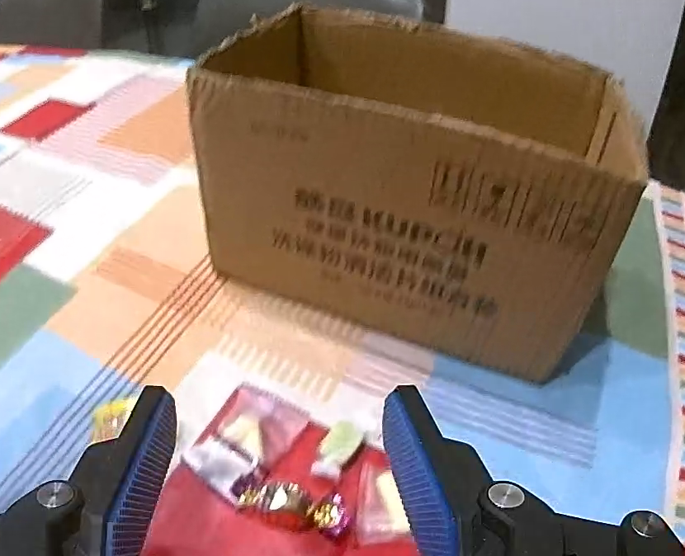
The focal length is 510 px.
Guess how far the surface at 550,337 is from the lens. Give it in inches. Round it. 10 inches
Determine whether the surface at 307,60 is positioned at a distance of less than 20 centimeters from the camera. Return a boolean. false
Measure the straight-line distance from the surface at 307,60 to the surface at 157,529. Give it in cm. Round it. 33 centimeters
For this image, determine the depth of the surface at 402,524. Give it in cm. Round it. 22 centimeters
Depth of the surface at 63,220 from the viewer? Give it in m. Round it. 0.38 meters
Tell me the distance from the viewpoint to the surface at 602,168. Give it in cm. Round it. 19 centimeters
